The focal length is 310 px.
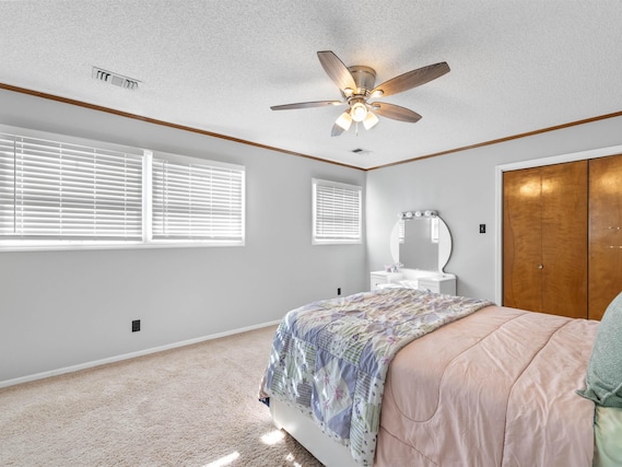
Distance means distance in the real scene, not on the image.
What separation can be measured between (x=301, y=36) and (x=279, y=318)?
3.45m

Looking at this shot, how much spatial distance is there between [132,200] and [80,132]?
28.9 inches

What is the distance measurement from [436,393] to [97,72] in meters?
3.01

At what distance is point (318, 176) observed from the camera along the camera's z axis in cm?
483

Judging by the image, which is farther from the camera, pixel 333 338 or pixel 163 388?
pixel 163 388

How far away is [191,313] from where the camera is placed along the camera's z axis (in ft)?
11.7

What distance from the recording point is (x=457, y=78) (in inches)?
91.4

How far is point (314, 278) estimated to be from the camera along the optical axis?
4723mm

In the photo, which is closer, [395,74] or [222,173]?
[395,74]

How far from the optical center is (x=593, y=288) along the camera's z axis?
123 inches

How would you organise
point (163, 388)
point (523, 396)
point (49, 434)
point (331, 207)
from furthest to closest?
point (331, 207), point (163, 388), point (49, 434), point (523, 396)

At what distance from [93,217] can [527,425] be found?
3.50 meters

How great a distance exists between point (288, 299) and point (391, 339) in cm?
299

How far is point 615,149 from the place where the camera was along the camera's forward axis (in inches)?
116

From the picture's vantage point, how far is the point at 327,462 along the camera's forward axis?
165cm

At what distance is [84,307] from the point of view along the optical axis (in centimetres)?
295

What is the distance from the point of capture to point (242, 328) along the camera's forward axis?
3.96m

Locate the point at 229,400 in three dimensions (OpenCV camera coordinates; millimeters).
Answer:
(-622, 1275, 2376)

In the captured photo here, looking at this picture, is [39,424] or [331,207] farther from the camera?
[331,207]

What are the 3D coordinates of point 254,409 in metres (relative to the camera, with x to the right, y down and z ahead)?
(-0.41, 1.28, 2.26)

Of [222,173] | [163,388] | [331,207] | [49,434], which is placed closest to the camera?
[49,434]

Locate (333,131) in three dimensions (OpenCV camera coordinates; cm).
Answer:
(21, -91, 277)

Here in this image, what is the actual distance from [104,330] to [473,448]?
10.6 ft
